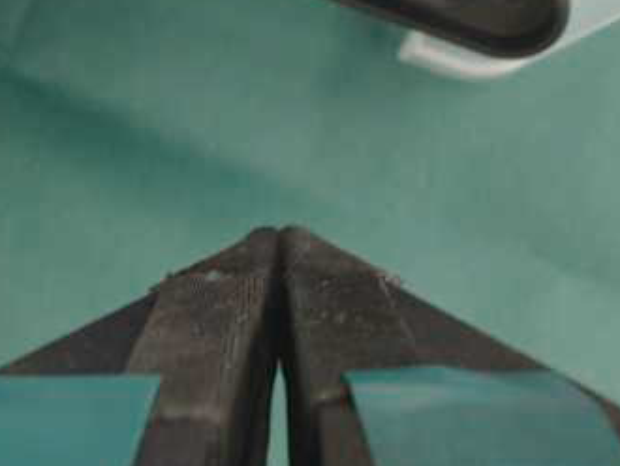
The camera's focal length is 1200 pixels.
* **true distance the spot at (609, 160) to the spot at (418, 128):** 4.9 cm.
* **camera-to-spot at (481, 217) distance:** 30.4 cm.
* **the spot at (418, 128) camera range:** 30.3 cm.
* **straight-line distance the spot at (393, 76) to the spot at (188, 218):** 6.3 cm.
